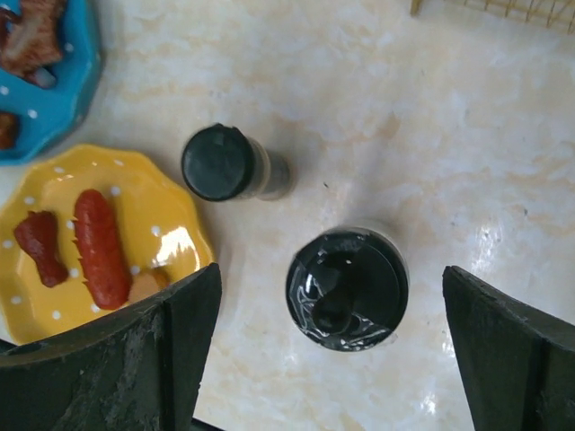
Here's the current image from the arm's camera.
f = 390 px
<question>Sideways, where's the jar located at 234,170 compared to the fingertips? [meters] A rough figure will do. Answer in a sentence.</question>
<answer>The sideways correction needed to align the end effector with the jar located at 234,170 is 0.05 m to the left.</answer>
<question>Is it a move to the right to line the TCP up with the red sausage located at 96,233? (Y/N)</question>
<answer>N</answer>
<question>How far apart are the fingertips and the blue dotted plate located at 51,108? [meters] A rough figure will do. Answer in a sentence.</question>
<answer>The straight-line distance between the gripper tips and the blue dotted plate located at 51,108 is 0.31 m.</answer>
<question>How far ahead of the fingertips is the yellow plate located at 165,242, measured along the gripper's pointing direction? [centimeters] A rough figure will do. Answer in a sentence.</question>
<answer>The approach depth from the fingertips to the yellow plate located at 165,242 is about 11 cm.</answer>
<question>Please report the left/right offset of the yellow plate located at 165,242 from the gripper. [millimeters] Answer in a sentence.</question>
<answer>Measured sideways from the fingers, the position of the yellow plate located at 165,242 is 138 mm to the left.</answer>
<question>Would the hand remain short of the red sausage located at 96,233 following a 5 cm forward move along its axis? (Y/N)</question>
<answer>Y</answer>
